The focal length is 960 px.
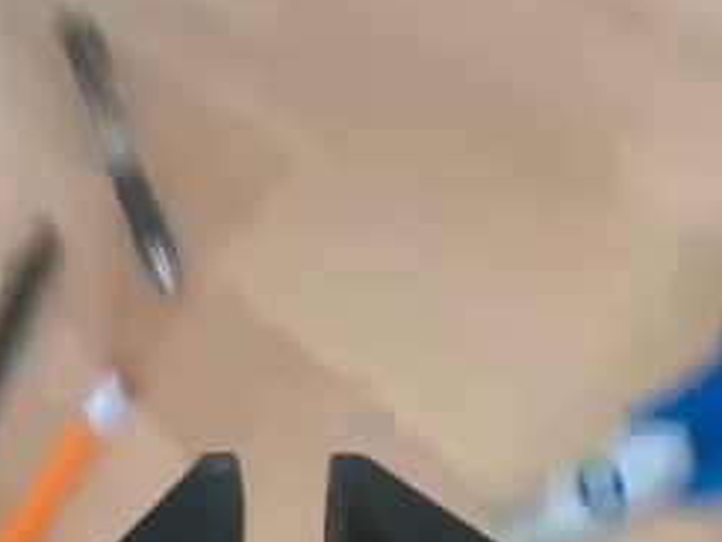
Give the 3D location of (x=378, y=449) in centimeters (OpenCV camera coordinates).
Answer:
(0.4, 4.9, 26.3)

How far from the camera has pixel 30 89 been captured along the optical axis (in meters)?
0.36

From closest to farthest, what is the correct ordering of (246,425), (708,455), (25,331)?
(708,455)
(246,425)
(25,331)

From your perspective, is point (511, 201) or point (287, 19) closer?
point (511, 201)

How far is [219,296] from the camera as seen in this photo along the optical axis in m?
0.30

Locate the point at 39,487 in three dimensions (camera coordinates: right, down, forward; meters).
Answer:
(-0.098, 0.066, 0.278)

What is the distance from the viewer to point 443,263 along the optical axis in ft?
0.94

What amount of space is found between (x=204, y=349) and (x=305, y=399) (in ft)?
0.12

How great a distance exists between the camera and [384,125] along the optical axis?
31.3 cm

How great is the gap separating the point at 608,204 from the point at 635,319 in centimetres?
3.6

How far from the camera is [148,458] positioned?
27.7 cm

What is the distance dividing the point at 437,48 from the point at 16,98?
16.3cm

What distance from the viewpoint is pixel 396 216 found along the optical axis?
29.6cm

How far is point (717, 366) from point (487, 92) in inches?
4.28

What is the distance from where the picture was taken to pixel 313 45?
1.102 feet

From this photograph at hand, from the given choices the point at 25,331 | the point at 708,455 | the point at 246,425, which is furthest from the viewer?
the point at 25,331

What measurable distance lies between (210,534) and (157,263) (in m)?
0.24

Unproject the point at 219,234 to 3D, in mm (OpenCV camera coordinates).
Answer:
(-47, -12, 309)

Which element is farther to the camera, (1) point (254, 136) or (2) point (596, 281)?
(1) point (254, 136)

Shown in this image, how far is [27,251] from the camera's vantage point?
0.33 m

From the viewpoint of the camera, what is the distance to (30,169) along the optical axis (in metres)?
0.34

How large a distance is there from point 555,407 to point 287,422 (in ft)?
0.24

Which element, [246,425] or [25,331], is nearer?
[246,425]
